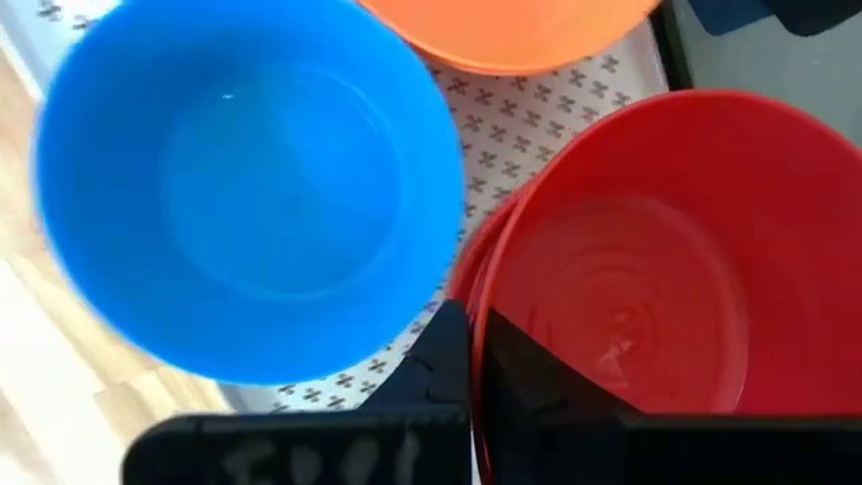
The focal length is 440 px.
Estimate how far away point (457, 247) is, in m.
0.19
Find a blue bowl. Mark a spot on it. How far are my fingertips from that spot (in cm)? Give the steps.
Where the fingertips would meet: pixel (475, 322), depth ≈ 11.0 cm
Blue bowl: pixel (249, 173), depth ≈ 16.9 cm
Ahead = object depth - fingertip depth = 16.9 - 11.0 = 5.9 cm
Right of the fingertips ≈ -8.2 cm
Down from the fingertips ≈ -4.8 cm
Total distance = sqrt(ahead^2 + right^2 + down^2) = sqrt(5.9^2 + (-8.2)^2 + (-4.8)^2) = 11.2 cm
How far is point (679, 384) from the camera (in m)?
0.14
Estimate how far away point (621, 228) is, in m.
0.14
